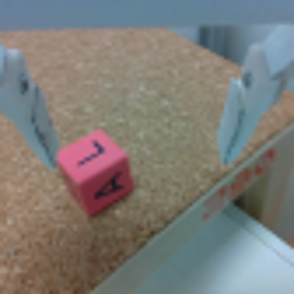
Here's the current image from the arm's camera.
Query: Not the length, the width: how wide is the pink block? Round it.
Result: 0.04 m
Query: What's the distance to the pink block from the camera position? Round it.
Result: 0.22 m
